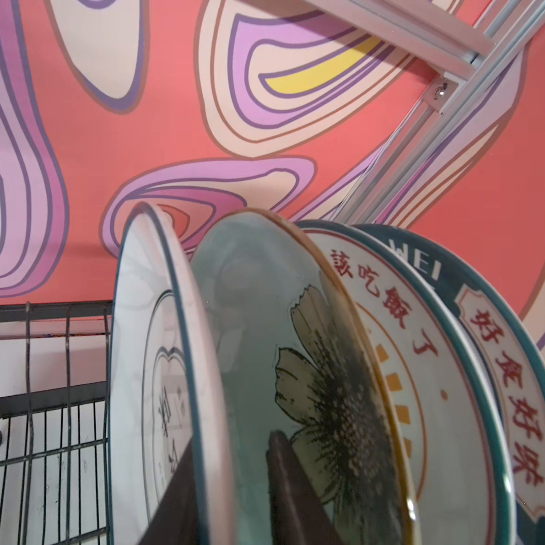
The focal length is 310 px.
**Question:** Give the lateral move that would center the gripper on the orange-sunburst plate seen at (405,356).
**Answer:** right 2.7in

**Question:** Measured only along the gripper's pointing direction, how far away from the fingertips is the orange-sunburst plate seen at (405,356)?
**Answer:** approximately 1.8in

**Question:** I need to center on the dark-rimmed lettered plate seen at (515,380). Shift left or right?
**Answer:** right

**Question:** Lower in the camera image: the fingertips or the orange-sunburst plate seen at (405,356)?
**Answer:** the fingertips

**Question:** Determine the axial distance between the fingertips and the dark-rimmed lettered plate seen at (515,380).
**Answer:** approximately 1.4in

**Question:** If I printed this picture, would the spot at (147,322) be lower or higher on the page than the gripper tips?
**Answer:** higher

